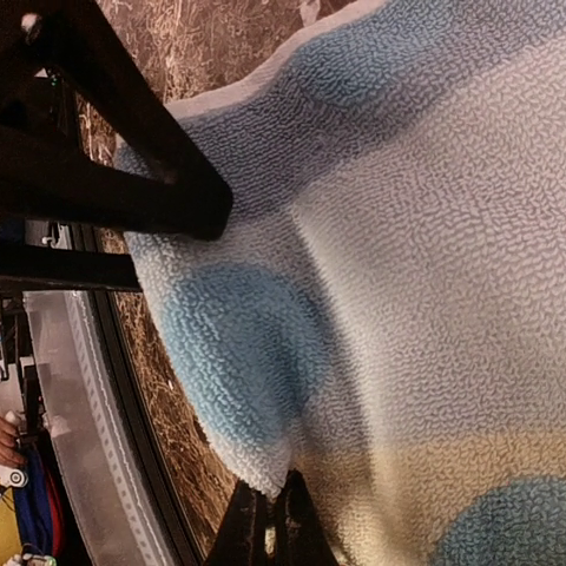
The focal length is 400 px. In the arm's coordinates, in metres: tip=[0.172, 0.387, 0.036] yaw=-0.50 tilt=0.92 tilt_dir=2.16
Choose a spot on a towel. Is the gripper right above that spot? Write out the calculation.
Towel: pixel (414, 324)
Spot straight below the gripper: (303, 473)
Gap right in the image ~ 0.029 m
Gap up in the image ~ 0.044 m
Image right, in the arm's axes = (cos(yaw), sin(yaw)) = (cos(-0.50), sin(-0.50)) = (0.878, -0.479)
Image up, in the arm's axes = (-sin(yaw), cos(yaw)) = (0.479, 0.878)
Move = gap right * image right + gap up * image up = 0.029 * (0.878, -0.479) + 0.044 * (0.479, 0.878) = (0.047, 0.025) m
Goal = tip + move = (0.172, 0.387) + (0.047, 0.025) = (0.219, 0.412) m
Length of the move = sqrt(0.047**2 + 0.025**2) = 0.053 m
Lined up (within 0.02 m)? 0.053 >= 0.02, so no
